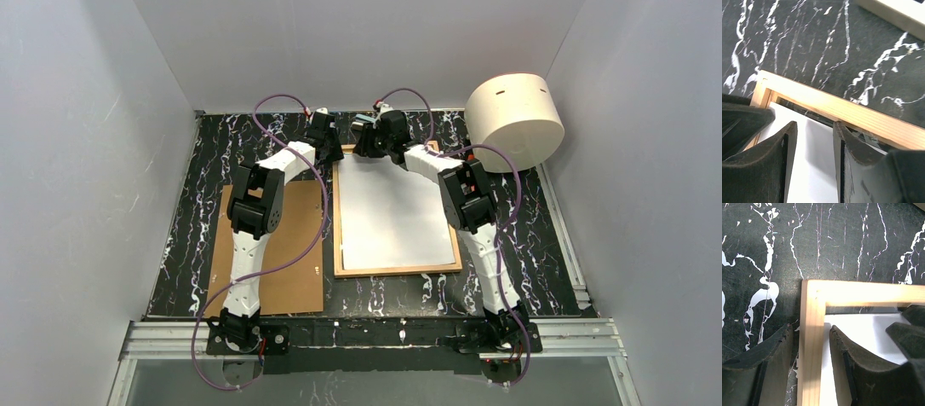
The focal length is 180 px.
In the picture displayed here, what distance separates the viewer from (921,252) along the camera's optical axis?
179 millimetres

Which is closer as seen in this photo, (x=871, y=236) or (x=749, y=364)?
(x=749, y=364)

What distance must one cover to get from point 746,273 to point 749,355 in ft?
0.244

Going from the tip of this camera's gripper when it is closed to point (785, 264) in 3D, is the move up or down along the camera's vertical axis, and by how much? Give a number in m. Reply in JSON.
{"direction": "up", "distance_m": 0.051}

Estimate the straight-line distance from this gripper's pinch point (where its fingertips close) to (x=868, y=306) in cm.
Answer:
5.7

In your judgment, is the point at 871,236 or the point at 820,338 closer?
the point at 820,338

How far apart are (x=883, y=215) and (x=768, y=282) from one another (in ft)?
0.377

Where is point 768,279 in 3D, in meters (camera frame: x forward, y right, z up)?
(0.140, -0.043, 0.019)

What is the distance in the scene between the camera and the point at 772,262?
0.139 meters

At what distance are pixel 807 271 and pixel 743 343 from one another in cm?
7.7

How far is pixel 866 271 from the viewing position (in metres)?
0.164

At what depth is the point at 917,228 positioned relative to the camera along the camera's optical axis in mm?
175

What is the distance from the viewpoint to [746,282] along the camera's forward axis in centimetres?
13.5

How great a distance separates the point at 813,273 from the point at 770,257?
0.120 feet

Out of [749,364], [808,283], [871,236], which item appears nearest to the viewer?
[749,364]

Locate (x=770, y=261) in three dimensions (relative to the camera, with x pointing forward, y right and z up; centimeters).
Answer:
(13.9, -4.1, 3.3)

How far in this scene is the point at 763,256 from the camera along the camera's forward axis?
5.37 inches

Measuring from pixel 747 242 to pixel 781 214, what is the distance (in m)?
0.033

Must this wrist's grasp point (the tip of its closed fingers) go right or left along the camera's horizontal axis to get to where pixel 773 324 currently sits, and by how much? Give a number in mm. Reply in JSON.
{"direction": "left", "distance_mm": 29}

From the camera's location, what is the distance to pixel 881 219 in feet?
0.533

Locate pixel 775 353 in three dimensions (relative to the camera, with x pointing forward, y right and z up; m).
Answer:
(0.085, -0.023, -0.023)

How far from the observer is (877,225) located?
0.162 meters

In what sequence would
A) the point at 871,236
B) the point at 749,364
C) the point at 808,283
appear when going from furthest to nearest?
the point at 871,236, the point at 808,283, the point at 749,364

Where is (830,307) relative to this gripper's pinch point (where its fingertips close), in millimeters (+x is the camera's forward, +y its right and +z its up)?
(7, 17, 16)

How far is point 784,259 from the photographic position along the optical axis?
0.142 metres

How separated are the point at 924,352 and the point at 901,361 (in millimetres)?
61
